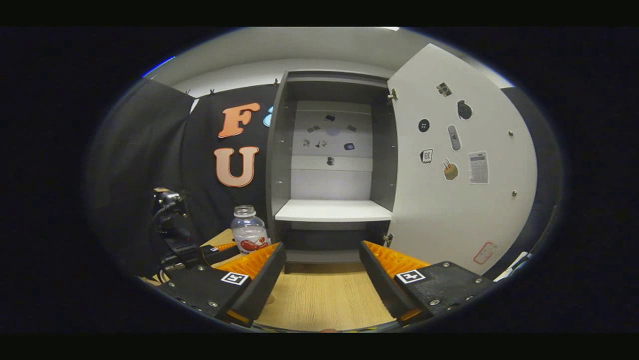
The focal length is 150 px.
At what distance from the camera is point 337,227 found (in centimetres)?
73.7

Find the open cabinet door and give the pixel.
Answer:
[459, 165]

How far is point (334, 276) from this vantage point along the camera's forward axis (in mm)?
478

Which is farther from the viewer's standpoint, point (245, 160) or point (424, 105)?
point (245, 160)

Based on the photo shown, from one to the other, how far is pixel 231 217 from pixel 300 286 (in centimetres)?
73.2

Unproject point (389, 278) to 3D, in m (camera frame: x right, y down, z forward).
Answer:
(0.045, 0.064, 0.074)

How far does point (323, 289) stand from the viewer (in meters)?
0.401

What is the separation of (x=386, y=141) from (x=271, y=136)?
0.401m

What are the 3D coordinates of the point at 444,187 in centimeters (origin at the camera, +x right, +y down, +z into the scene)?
(24.0, -0.9, 21.2)

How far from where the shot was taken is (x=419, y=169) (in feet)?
0.973

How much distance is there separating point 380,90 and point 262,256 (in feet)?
2.143

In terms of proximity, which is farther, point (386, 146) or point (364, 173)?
point (364, 173)

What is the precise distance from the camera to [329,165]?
0.703 m

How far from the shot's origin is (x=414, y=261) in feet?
0.284

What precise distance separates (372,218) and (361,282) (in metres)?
0.278

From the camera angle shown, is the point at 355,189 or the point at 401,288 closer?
the point at 401,288

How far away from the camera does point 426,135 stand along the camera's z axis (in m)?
0.249

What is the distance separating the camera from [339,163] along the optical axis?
702mm
